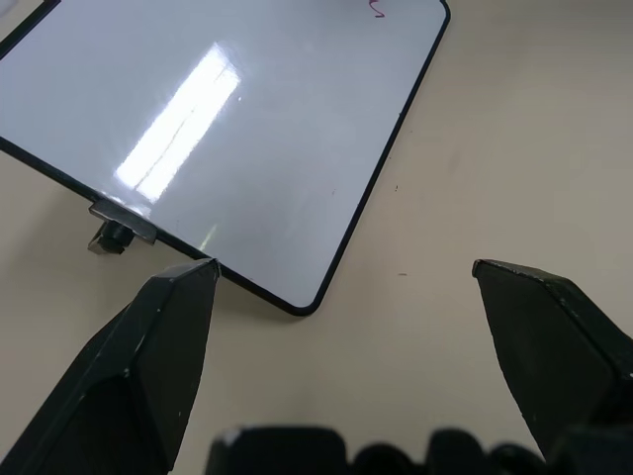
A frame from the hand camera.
Which is at less depth: the surface at (342, 306) or the surface at (585, 315)? Answer in a sentence.
Answer: Of the surface at (342, 306) and the surface at (585, 315), the lower depth value goes to the surface at (585, 315).
Estimate the distance from the camera to the surface at (571, 288). Measure in cm. Tell me briefly.
Answer: The surface at (571, 288) sits 7.3 cm from the camera.
What is the depth value of the surface at (377, 172) (cm)? Answer in a sentence.
Answer: The surface at (377, 172) lies at roughly 25.3 cm from the camera.
depth from camera for the surface at (304, 316)
Measure in cm. Answer in a sentence.
Answer: The photo places the surface at (304, 316) at a depth of 22.1 cm.
how far away is the surface at (304, 316) from the surface at (143, 163)
Measure in cm. Answer in a sentence.
Answer: Measured in 3D, the distance from the surface at (143, 163) to the surface at (304, 316) is 11.6 cm.
Along the viewing direction, how far away is the surface at (143, 163) (cm)? Answer in a sentence.
Answer: From the lens, the surface at (143, 163) is about 19.2 cm away.
Does the gap between the lens and the surface at (200, 190) exceed 10 cm?
Answer: yep
